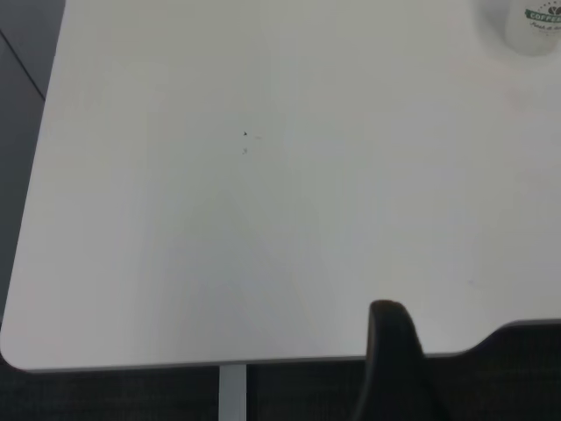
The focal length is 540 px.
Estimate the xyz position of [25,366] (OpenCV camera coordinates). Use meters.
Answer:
(-0.225, 0.129, 0.468)

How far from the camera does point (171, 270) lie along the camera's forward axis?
1.652 ft

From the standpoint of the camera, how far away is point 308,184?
538mm

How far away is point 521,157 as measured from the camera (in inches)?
21.45

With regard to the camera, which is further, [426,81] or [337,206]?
[426,81]

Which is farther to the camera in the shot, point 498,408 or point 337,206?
point 498,408

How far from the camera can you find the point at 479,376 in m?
1.232

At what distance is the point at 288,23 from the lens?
62.9 cm

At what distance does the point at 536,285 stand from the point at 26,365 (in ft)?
1.490

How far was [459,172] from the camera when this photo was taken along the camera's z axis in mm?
540

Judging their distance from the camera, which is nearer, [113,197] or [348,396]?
[113,197]

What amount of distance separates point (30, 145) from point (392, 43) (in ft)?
2.525

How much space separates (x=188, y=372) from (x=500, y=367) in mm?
722

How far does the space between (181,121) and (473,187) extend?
0.308 m

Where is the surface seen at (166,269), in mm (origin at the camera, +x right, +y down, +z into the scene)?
(-112, 50, 504)

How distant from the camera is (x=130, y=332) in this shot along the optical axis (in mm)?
479

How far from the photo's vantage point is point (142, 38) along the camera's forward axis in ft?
2.053
